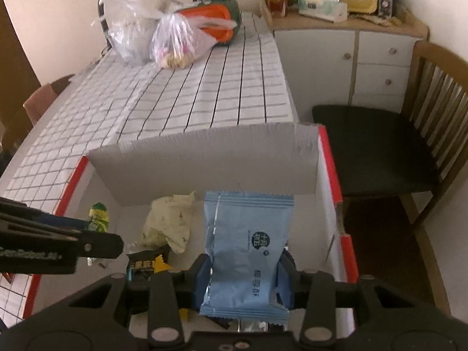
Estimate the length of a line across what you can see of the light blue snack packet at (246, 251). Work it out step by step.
Physical span ≈ 7.2 cm
Edge pixels: (243, 319), (249, 193)
Span in pixels = √((249 - 243)² + (319 - 193)²) = 126 px
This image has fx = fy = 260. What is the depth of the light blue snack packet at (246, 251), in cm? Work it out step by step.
Distance = focal length × physical span / span in pixels = 260 × 7.2 / 126 = 14.9 cm
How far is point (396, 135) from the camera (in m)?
0.81
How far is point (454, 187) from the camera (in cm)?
70.2
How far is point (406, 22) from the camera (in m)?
0.68
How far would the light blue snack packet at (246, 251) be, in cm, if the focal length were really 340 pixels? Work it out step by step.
Distance = focal length × physical span / span in pixels = 340 × 7.2 / 126 = 19.4 cm
